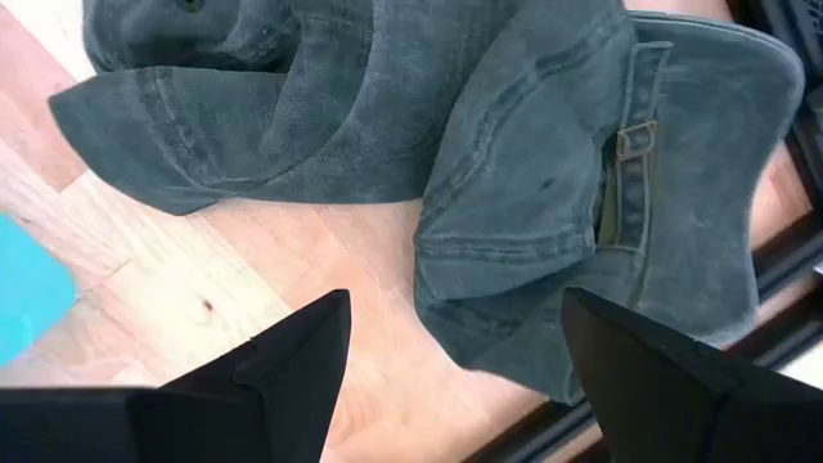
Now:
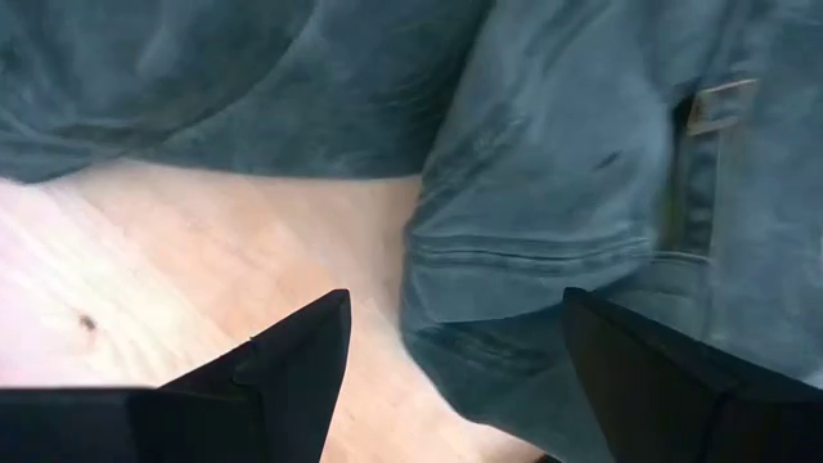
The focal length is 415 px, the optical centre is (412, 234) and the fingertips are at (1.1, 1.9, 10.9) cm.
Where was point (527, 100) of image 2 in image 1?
[483, 151]
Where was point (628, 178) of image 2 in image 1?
[565, 195]
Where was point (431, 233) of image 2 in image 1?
[431, 236]
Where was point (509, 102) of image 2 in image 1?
[472, 153]
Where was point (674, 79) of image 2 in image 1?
[598, 124]
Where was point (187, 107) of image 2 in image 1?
[280, 166]
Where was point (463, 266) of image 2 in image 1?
[455, 259]
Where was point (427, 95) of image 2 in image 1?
[423, 147]
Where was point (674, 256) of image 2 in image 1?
[614, 248]
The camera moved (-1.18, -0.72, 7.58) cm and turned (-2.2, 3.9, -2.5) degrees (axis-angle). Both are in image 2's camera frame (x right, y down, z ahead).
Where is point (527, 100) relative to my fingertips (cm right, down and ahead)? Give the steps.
In image 1: (483, 151)
Lens distortion: small
Without the rotation = (483, 151) rotated by (2.2, -3.9, 2.5) degrees = (459, 138)
Parallax in x = 459 - 527 = -68 px
Pixels from centre = 459 - 412 = 47 px
Depth = (focal length · move right - pixels from centre · move ahead) / parallax = (415 · (-1.18) - 47 · 7.58) / (-68) = (-489.7 - 356.26) / (-68) = -845.96 / (-68) = 12.4 cm
Right of the camera = (x - centre x) · depth / focal length = (527 - 412) · 12.4 / 415 = 3.4 cm
Down from the camera = (y - centre y) · depth / focal length = (100 - 234) · 12.4 / 415 = -4.0 cm
From the fingertips = (right, down, depth) - fingertips = (3.4, -4.0, 12.4) - (1.1, 1.9, 10.9) = (2.3, -5.9, 1.5) cm
Between the fingers? no
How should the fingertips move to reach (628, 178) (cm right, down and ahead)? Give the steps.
In image 1: (565, 195)
Lens distortion: small
Without the rotation = (565, 195) rotated by (2.2, -3.9, 2.5) degrees = (536, 186)
Parallax in x = 536 - 628 = -92 px
Pixels from centre = 536 - 412 = 124 px
Depth = (focal length · move right - pixels from centre · move ahead) / parallax = (415 · (-1.18) - 124 · 7.58) / (-92) = (-489.7 - 939.92) / (-92) = -1429.62 / (-92) = 15.5 cm
Right of the camera = (x - centre x) · depth / focal length = (628 - 412) · 15.5 / 415 = 8.1 cm
Down from the camera = (y - centre y) · depth / focal length = (178 - 234) · 15.5 / 415 = -2.1 cm
From the fingertips = (right, down, depth) - fingertips = (8.1, -2.1, 15.5) - (1.1, 1.9, 10.9) = (7.0, -4.0, 4.6) cm
Between the fingers? no
